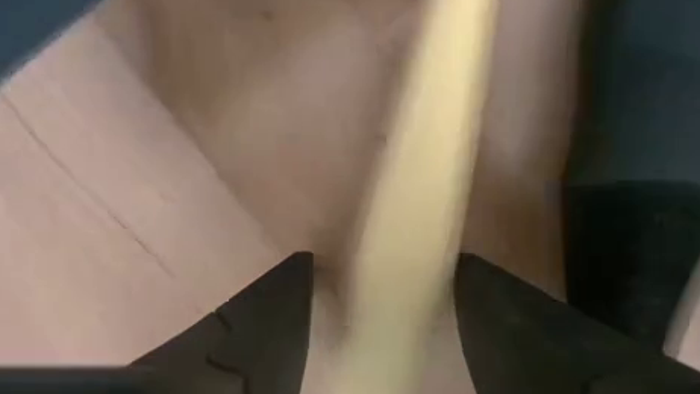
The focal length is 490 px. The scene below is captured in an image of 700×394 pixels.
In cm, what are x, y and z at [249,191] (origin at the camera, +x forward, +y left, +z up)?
(10.3, 2.1, 0.1)

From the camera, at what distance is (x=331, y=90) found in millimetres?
98

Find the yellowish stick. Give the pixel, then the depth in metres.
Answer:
(414, 241), 0.098 metres

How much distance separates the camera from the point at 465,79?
92 millimetres

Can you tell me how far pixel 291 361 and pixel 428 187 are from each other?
41mm

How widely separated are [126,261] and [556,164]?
0.093 meters

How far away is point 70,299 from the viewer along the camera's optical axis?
0.367 ft

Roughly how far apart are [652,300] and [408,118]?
5.5 centimetres

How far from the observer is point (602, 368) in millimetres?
59

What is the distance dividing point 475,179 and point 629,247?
0.097 ft

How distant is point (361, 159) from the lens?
10.0 cm

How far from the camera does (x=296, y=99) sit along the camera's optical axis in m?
0.099

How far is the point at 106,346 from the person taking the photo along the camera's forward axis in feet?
0.370

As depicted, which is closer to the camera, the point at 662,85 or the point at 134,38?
the point at 662,85

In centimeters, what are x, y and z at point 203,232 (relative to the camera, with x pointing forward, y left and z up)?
(10.6, 3.2, -0.8)

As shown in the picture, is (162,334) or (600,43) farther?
(162,334)

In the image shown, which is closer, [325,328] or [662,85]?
[662,85]

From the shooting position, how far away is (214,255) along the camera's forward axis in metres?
0.106
